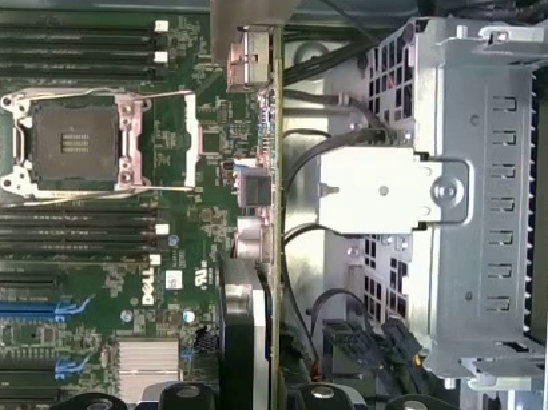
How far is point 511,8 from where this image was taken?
0.278 meters

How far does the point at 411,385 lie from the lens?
306 mm

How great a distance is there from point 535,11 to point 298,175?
175 mm

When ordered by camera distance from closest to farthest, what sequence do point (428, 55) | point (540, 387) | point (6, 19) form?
point (540, 387)
point (428, 55)
point (6, 19)

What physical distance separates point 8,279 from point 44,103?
0.124 meters

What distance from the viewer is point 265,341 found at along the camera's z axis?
0.134 meters

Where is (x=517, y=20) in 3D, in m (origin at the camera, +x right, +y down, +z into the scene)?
(0.123, -0.094, 0.276)

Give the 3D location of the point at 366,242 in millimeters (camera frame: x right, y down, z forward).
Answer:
(66, 27, 389)

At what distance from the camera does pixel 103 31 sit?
347mm

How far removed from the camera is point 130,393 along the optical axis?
14.25 inches

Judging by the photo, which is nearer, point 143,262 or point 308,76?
point 143,262

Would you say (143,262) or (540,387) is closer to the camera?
(540,387)

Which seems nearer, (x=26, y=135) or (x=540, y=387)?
(x=540, y=387)

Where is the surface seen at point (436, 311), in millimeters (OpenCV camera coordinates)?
(91, 60, 308)

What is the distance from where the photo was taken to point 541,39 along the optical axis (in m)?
0.245

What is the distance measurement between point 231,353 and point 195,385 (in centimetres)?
2.1

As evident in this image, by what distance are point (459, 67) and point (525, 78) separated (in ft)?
0.130

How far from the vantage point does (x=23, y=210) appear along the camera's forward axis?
347 millimetres

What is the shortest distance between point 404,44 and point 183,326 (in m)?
0.236

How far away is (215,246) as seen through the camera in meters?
0.370

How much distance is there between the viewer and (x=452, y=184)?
1.002ft

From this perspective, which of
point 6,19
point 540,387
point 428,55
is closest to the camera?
point 540,387

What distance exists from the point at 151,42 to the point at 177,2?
0.032 meters
